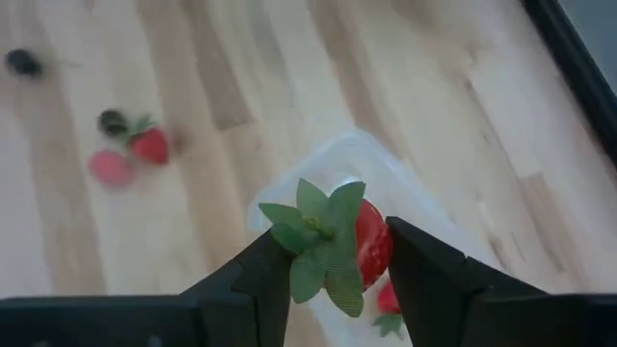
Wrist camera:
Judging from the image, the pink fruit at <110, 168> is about 2 inches long.
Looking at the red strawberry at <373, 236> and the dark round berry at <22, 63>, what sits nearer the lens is the red strawberry.
